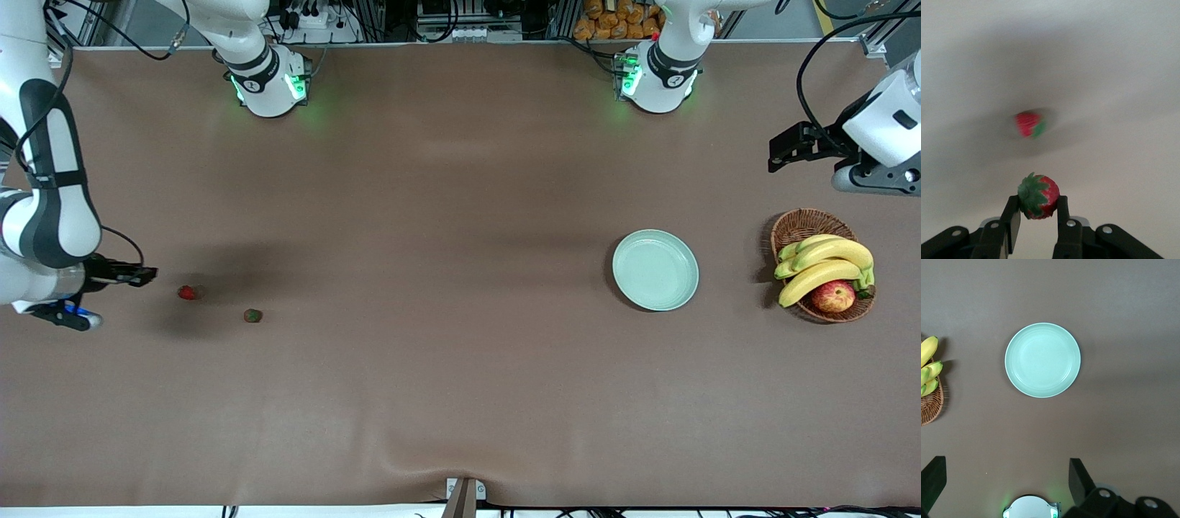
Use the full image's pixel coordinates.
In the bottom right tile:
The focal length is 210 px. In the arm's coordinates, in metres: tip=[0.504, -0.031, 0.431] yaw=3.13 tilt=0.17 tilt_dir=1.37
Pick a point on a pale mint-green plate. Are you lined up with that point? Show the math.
Pale mint-green plate: at (1043, 360)
Going straight down, the gripper lands at: (1021, 374)
Offset right in the picture ≈ 0.059 m
Offset up in the picture ≈ 0.039 m
Picture right, in the arm's axes = (cos(yaw), sin(yaw)) = (cos(3.13), sin(3.13)) = (-1.000, 0.012)
Picture up, in the arm's axes = (-sin(yaw), cos(yaw)) = (-0.012, -1.000)
Move = offset right · picture right + offset up · picture up = 0.059 · (-1.000, 0.012) + 0.039 · (-0.012, -1.000) = (-0.059, -0.038) m
Target = tip + move = (0.504, -0.031) + (-0.059, -0.038) = (0.445, -0.069) m
Length of the move = √((-0.059)² + (-0.038)²) = 0.070 m
Lined up (within 0.02 m)? 0.070 ≥ 0.02, so no
